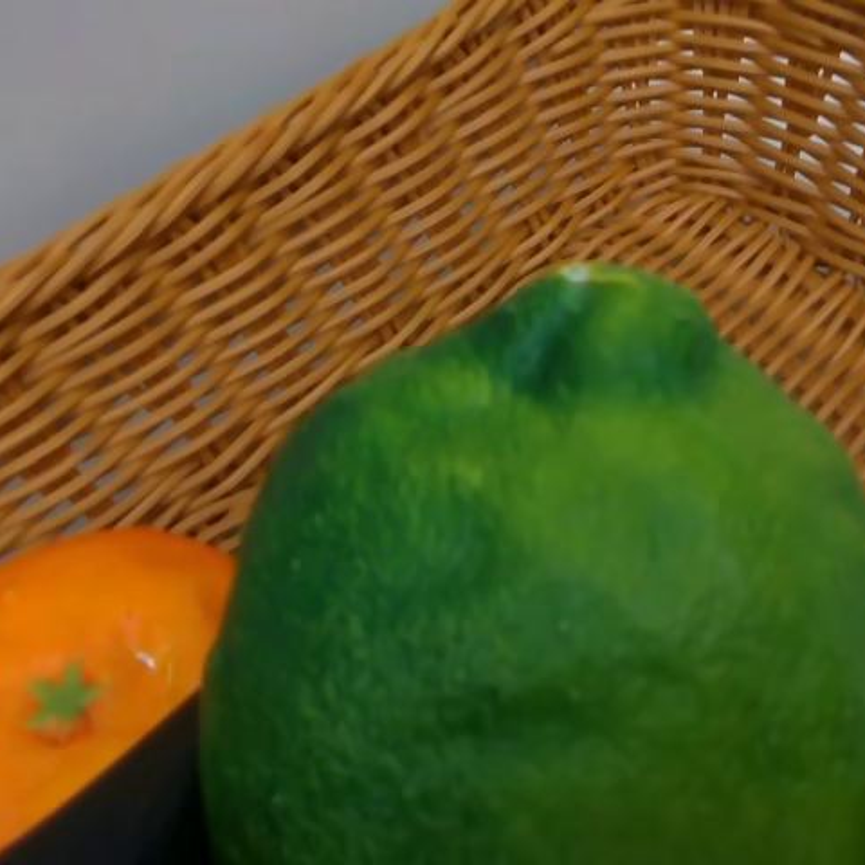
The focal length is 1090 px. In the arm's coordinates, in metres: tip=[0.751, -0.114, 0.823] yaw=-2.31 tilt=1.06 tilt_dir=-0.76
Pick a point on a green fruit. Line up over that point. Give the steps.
Green fruit: at (563, 597)
Spot straight below the gripper: (556, 704)
Gap right in the picture ≈ -0.004 m
Gap up in the picture ≈ -0.017 m (measured in the arm's xy plane; from this camera angle, the point appears above the landing spot)
Picture right, in the arm's axes = (cos(yaw), sin(yaw)) = (cos(-2.31), sin(-2.31)) = (-0.674, -0.739)
Picture up, in the arm's axes = (-sin(yaw), cos(yaw)) = (0.739, -0.674)
Move = gap right * picture right + gap up * picture up = -0.004 * (-0.674, -0.739) + (-0.017) * (0.739, -0.674) = (-0.010, 0.014) m
Goal = tip + move = (0.751, -0.114) + (-0.010, 0.014) = (0.741, -0.100) m
Distance to move = sqrt((-0.010)^2 + 0.014^2) = 0.017 m
Lined up before moving (within 0.02 m)? 0.017 < 0.02, so yes
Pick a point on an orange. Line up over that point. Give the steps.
Orange: at (56, 692)
Spot straight below the gripper: (556, 704)
Gap right in the picture ≈ -0.063 m
Gap up in the picture ≈ 0.009 m
Picture right, in the arm's axes = (cos(yaw), sin(yaw)) = (cos(-2.31), sin(-2.31)) = (-0.674, -0.739)
Picture up, in the arm's axes = (-sin(yaw), cos(yaw)) = (0.739, -0.674)
Move = gap right * picture right + gap up * picture up = -0.063 * (-0.674, -0.739) + 0.009 * (0.739, -0.674) = (0.049, 0.040) m
Goal = tip + move = (0.751, -0.114) + (0.049, 0.040) = (0.800, -0.074) m
Distance to move = sqrt(0.049^2 + 0.040^2) = 0.063 m
Lined up before moving (within 0.02 m)? 0.063 >= 0.02, so no
